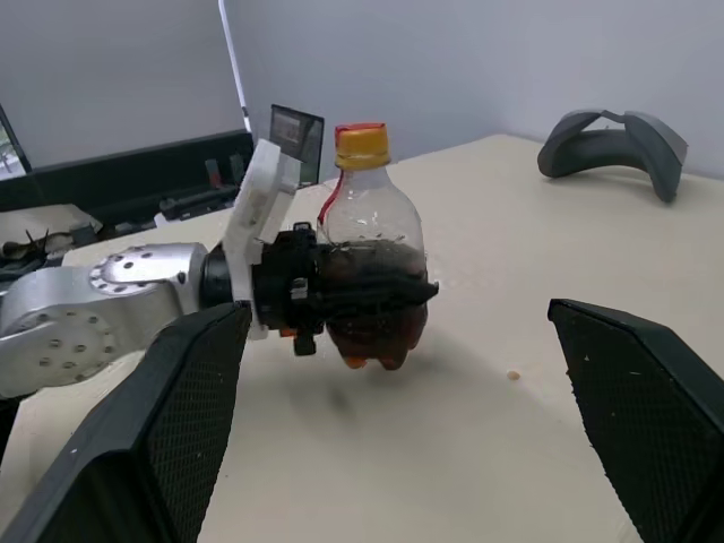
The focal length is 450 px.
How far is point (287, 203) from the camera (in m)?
0.241
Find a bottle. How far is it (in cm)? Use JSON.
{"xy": [368, 217], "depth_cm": 27.0}
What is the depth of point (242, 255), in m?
0.249
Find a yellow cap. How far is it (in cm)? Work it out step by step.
Location: (363, 147)
Endpoints: (336, 149), (387, 144)
Apparent span = √((387 - 336)² + (149 - 144)²) = 51 px
True span ≈ 3.0 cm
Depth = focal length · true span / apparent span = 450 · 3.0 / 51 = 26.5 cm
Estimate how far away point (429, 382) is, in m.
0.325
